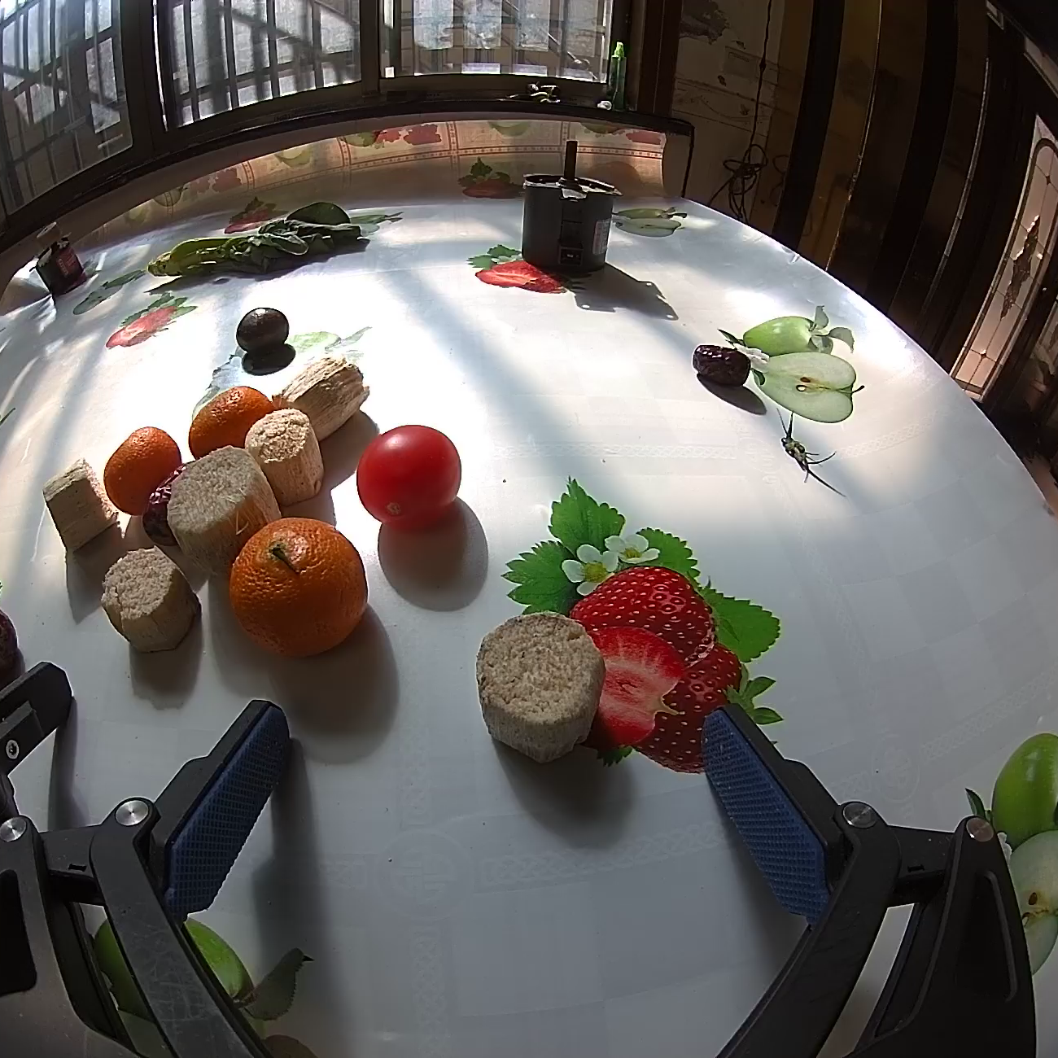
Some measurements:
Input: How wide is the red tomato near (409, 472), for grasping purposes?
1: 2.9 centimeters
2: 4.9 centimeters
Output: 1
